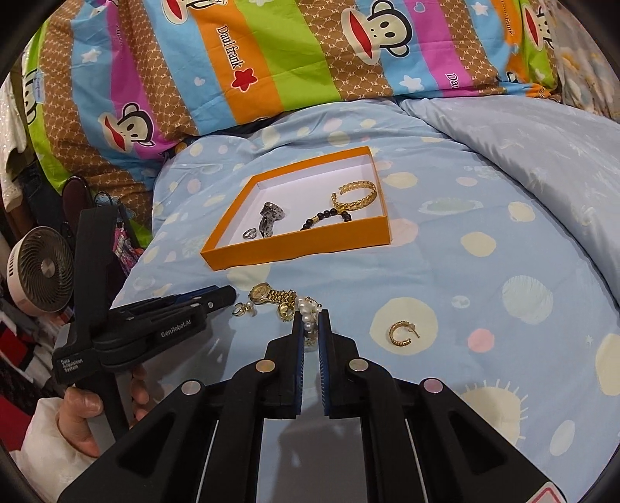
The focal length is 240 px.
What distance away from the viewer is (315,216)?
278mm

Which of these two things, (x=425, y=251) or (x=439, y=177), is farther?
(x=439, y=177)

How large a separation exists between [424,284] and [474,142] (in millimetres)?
285

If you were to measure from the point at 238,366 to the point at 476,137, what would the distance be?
43.4 centimetres

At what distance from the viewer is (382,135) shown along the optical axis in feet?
1.367

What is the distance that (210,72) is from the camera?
45.1 cm

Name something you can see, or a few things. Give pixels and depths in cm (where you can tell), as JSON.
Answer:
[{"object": "orange box", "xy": [310, 247], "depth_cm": 22.8}, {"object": "small fan", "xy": [41, 268]}, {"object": "pearl bracelet", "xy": [309, 311]}, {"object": "gold watch", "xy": [270, 296], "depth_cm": 21.3}]

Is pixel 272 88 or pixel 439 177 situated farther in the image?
pixel 272 88

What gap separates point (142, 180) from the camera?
2.034 feet

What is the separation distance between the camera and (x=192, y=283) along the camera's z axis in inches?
10.76

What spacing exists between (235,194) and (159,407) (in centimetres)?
43.2

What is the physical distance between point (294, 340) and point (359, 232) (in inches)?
5.31

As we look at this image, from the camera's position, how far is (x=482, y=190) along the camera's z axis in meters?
0.226

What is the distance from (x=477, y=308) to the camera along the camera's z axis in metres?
0.139

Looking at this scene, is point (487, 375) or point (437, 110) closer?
point (487, 375)

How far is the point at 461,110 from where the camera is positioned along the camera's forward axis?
1.203ft

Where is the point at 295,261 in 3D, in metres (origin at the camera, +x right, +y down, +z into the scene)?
(-0.015, 0.001, 0.235)

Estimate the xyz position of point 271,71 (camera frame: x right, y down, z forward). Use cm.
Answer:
(-10.4, -48.7, 47.3)
